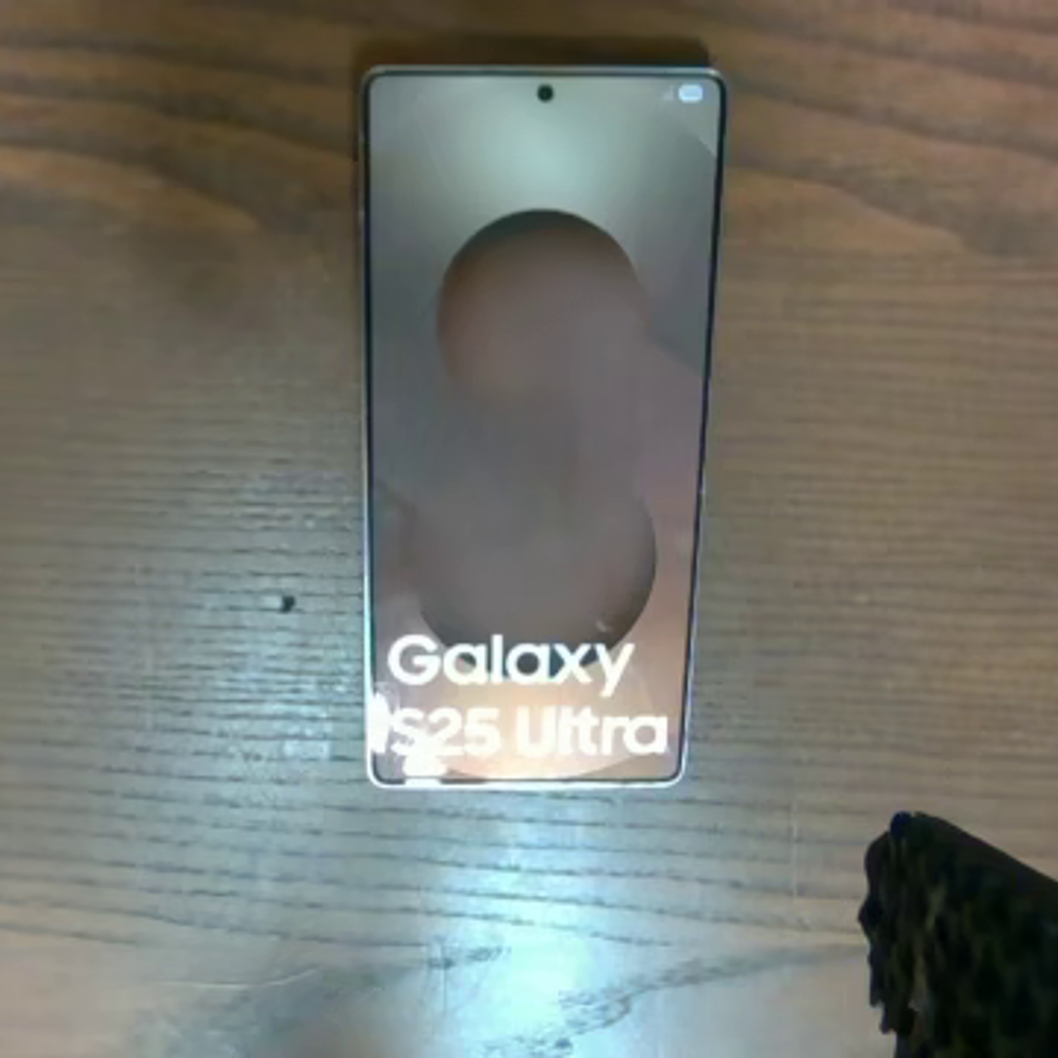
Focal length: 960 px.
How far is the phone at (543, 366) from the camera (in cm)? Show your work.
Physical size ~ 16.0 cm
Opposite edges: (543, 69), (543, 783)
Apparent size = 783 - 69 = 714 px
Distance from the camera = focal length * physical size / apparent size = 960 * 16.0 / 714 = 21.5 cm
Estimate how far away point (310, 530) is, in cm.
22.5
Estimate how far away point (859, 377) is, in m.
0.22
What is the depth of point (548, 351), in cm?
20.9
